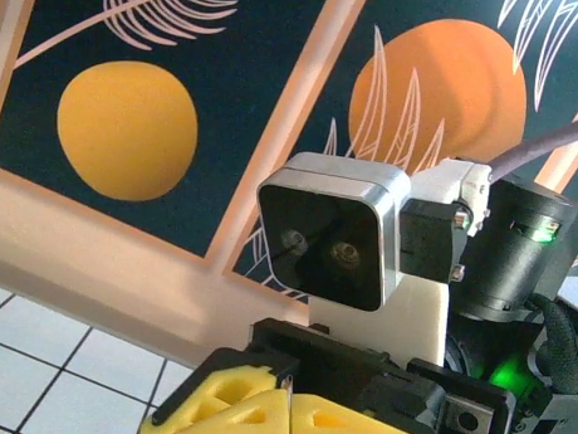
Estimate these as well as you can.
Which object, the spot at <346, 61> or the spot at <47, 349>, has more distance to the camera?
Answer:
spot at <346, 61>
From the camera's point of view, which is nearer: the spot at <150, 141> or the spot at <525, 201>?
Answer:
spot at <525, 201>
Need depth of the spot at <87, 181> from the camera. Answer in meters.
Answer:
0.648
The spot at <150, 141> to the spot at <525, 201>, how far? Answer in meters.
Answer:
0.520
The spot at <440, 115>: less than 1 m from camera?
Answer:
yes
depth of the spot at <223, 15>
Answer in meters.
Answer:
0.600
